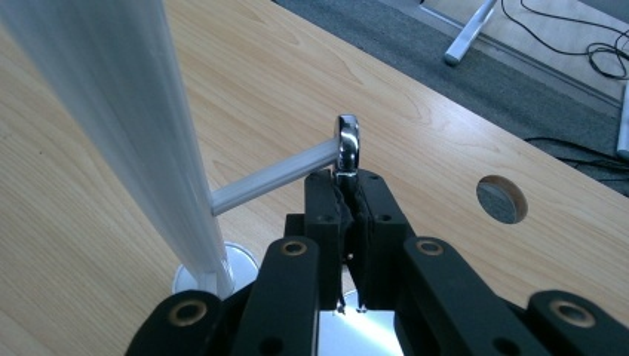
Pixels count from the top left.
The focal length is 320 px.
How far does the point at column 331, row 211 lie from the point of view of this shot?
Options: 8 centimetres | 13 centimetres
8 centimetres
Camera distance of the point at column 45, row 169?
Options: 15 centimetres | 24 centimetres | 6 centimetres | 9 centimetres
24 centimetres
How far off is the point at column 456, row 162 from whoever took this picture?
Options: 31 centimetres | 51 centimetres
31 centimetres
Say the depth of the point at column 401, row 284.
Options: 2 centimetres | 8 centimetres | 4 centimetres
8 centimetres
which is deeper the point at column 622, row 100 or the point at column 206, row 21
Options: the point at column 622, row 100 | the point at column 206, row 21
the point at column 622, row 100
